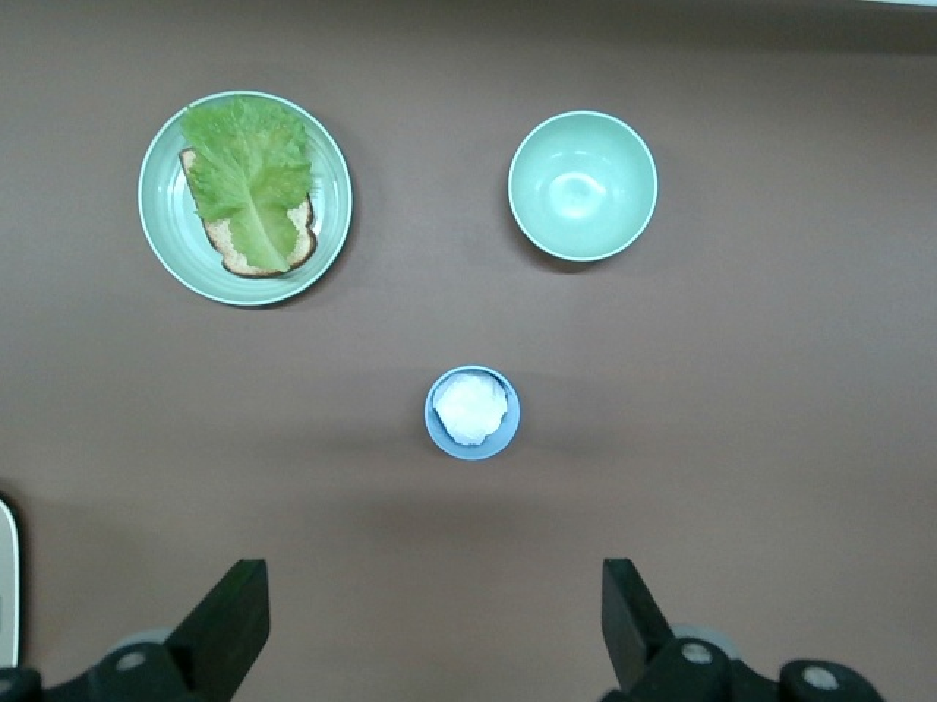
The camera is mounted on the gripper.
1. If someone blew on the lettuce leaf from the side facing away from the middle of the photo, which way would it drift in the image, right or left?
right
2. Scanning this image left to right, as in English, would you reach the lettuce leaf after or before the centre?
before
3. Suppose the green plate at [183, 249] gets bumped rightward in the photo. Does that move it toward the centre?
yes
